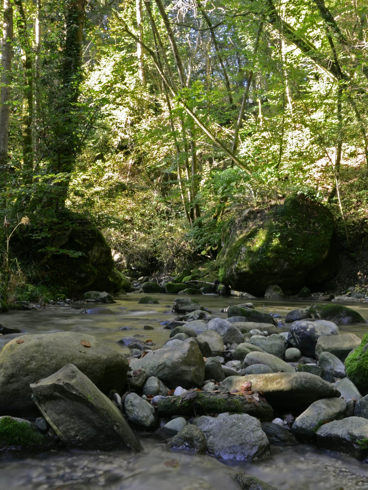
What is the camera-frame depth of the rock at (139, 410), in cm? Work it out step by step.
Edges: (123, 402), (155, 424)
Real span parallel to the image plane ≈ 27.7 cm
Span in pixels = √((155 - 123)² + (424 - 402)²) = 39 px
Focal length ≈ 440 px
Distance = focal length · real span / span in pixels = 440 · 27.7 / 39 = 312.5 cm
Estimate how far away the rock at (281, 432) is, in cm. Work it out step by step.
Edges: (261, 423), (298, 443)
Real span parallel to the image plane ≈ 28.6 cm
Span in pixels = √((298 - 261)² + (443 - 423)²) = 42 px
Distance = focal length · real span / span in pixels = 440 · 28.6 / 42 = 299.6 cm
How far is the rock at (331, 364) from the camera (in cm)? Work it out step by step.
Edges: (319, 356), (345, 374)
Real span parallel to the image plane ≈ 32.7 cm
Span in pixels = √((345 - 319)² + (374 - 356)²) = 32 px
Distance = focal length · real span / span in pixels = 440 · 32.7 / 32 = 449.6 cm
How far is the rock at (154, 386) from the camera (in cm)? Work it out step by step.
Edges: (142, 389), (169, 389)
Real span parallel to the image plane ≈ 21.9 cm
Span in pixels = 169 - 142 = 27 px
Distance = focal length · real span / span in pixels = 440 · 21.9 / 27 = 356.9 cm
